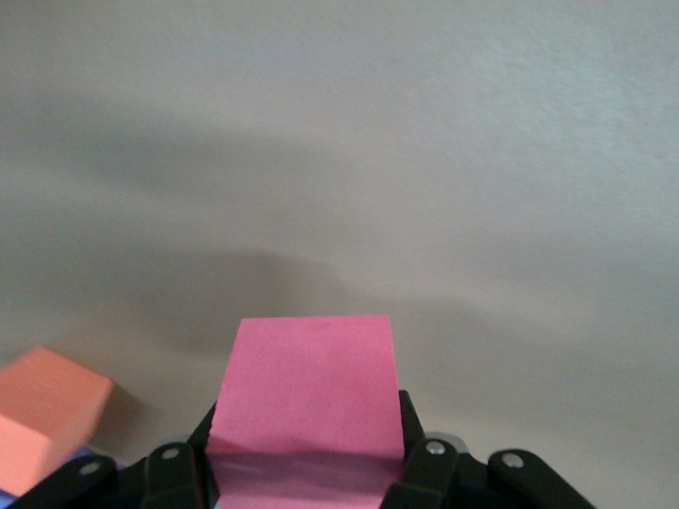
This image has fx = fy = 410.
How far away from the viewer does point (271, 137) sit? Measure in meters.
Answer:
about 0.246 meters
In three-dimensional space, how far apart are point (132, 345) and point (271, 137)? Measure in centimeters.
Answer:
about 18.2 centimeters
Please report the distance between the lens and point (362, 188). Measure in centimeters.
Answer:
about 25.1 centimeters
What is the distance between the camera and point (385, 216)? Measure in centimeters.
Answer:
about 25.6 centimeters
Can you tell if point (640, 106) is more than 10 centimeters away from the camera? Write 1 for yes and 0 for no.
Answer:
1
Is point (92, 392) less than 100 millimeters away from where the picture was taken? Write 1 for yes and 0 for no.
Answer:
0
